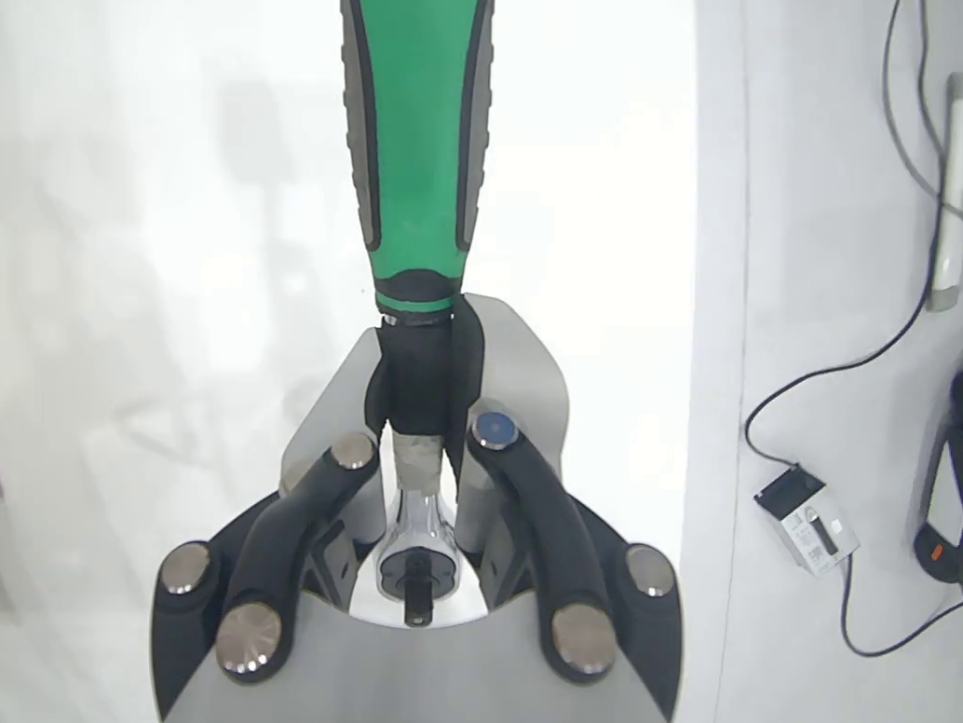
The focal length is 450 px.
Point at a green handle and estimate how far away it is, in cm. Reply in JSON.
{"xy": [415, 4], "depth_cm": 7.5}
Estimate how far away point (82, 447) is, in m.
0.23
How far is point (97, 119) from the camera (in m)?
0.19
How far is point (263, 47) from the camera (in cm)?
18.6
